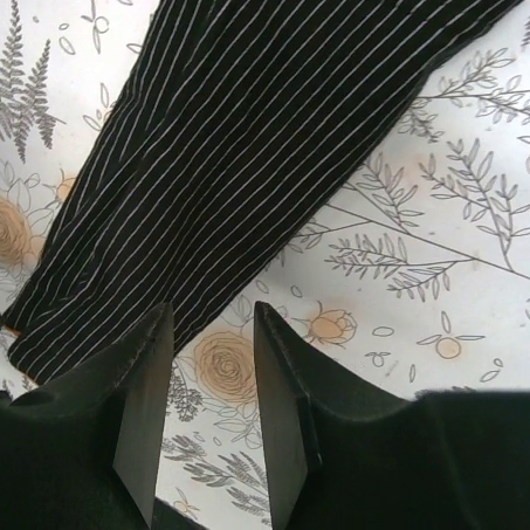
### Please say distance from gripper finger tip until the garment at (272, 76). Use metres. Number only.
0.087

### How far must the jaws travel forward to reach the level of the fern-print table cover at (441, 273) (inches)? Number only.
1.1

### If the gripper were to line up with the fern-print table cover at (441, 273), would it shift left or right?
right

